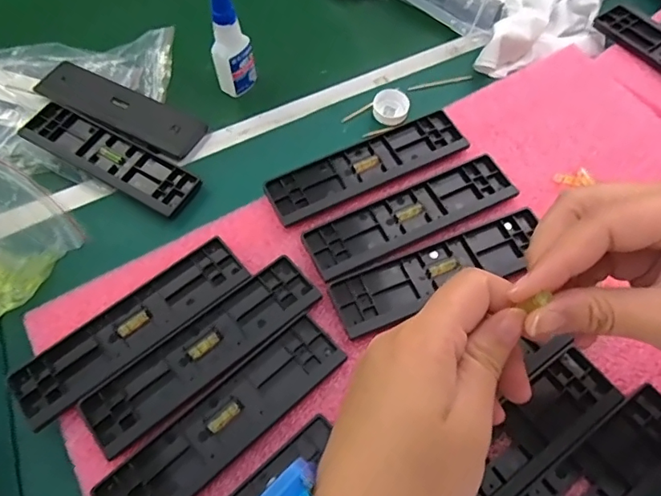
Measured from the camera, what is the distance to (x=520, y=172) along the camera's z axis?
1.308ft

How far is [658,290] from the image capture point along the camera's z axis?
0.217 m

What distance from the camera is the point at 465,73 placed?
1.554 feet

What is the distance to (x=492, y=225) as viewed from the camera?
37.5 centimetres

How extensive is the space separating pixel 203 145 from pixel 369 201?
0.158 meters

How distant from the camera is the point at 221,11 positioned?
1.360 ft

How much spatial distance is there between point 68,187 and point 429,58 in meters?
0.343

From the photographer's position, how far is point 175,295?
1.150 feet

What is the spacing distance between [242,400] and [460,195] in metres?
0.213

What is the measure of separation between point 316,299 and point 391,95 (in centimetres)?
20.7

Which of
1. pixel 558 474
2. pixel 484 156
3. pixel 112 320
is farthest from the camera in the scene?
pixel 484 156

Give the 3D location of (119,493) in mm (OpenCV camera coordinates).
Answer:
(-118, 137, 289)

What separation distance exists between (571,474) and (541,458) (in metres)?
0.017

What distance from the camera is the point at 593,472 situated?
29.4cm

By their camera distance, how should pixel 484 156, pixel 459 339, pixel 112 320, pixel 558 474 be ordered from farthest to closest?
pixel 484 156
pixel 112 320
pixel 558 474
pixel 459 339

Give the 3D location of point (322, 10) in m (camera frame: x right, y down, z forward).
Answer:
(-0.008, -0.256, 0.557)

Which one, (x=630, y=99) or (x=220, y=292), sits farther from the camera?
(x=630, y=99)

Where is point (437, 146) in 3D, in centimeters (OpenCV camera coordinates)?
(8.5, -8.0, 40.8)

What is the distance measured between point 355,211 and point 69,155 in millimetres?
239

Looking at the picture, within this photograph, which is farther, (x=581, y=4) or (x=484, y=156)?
(x=581, y=4)

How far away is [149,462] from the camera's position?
0.296 meters

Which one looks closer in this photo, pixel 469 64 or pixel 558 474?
pixel 558 474

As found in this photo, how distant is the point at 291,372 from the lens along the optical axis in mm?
326
